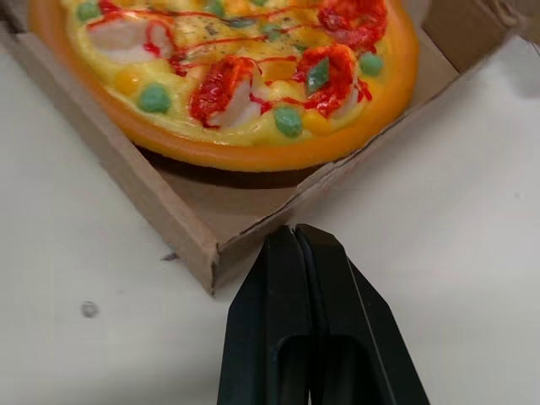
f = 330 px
Please report the distance between the lens and the spot at pixel (91, 288). I need it in inches. A rough figure will do.
approximately 4 in

How far does the spot at pixel (396, 261) lie from the point of view of this shot? I need it in inches. A rough figure will do.
approximately 5 in

Which of these two is further from the camera: the spot at pixel (288, 56), the spot at pixel (268, 298)?
the spot at pixel (288, 56)

So how far away from us is the spot at pixel (230, 64) in this picture? I need it in inches. A rough figure will do.
approximately 4 in

Tell me the distance from the viewpoint to the spot at pixel (156, 337). I need it in inches. A rough figure will do.
approximately 4 in

Checking: how far is the spot at pixel (268, 298) from the spot at pixel (288, 56)? I need it in inches. A rough figure will do.
approximately 4 in

